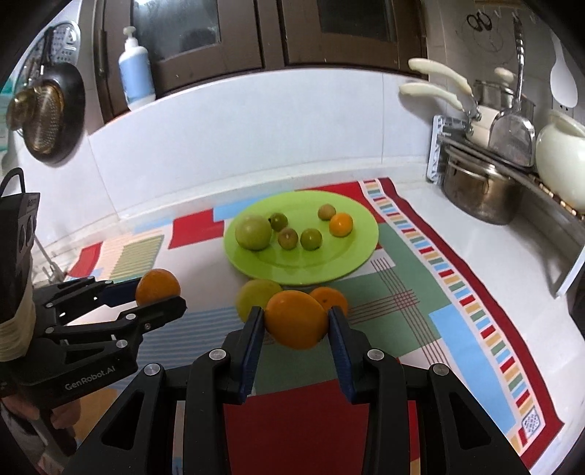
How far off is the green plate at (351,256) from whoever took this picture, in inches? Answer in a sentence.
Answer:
The distance from the camera to the green plate at (351,256) is 10.6 inches.
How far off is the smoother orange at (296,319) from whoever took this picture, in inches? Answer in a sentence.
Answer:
The distance from the camera to the smoother orange at (296,319) is 4.2 inches.
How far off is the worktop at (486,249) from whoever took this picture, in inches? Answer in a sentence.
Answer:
The distance from the camera to the worktop at (486,249) is 10.6 inches.
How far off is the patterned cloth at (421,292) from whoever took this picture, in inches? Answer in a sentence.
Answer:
The distance from the camera to the patterned cloth at (421,292) is 9.1 inches.
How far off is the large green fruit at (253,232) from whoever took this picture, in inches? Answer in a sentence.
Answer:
The distance from the camera to the large green fruit at (253,232) is 11.3 inches.
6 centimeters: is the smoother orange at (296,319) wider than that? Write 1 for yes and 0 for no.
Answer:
0
